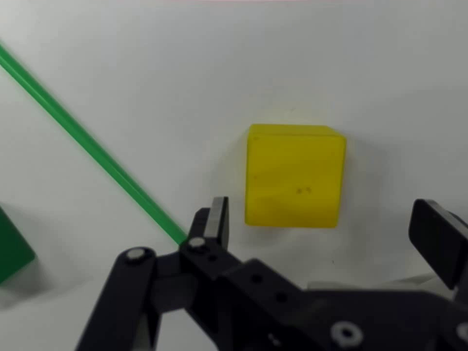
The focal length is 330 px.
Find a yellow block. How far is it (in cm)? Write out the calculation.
Position in the image: (297, 152)
Opposite edges: (246, 174), (341, 177)
Size in pixels = sqrt((341 - 246)**2 + (177 - 174)**2) = 95 px
Physical size ~ 4.9 cm
Distance = focal length * physical size / size in pixels = 330 * 4.9 / 95 = 17.0 cm
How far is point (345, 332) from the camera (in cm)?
7.1
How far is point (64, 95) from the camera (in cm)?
21.2
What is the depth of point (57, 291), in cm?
24.8
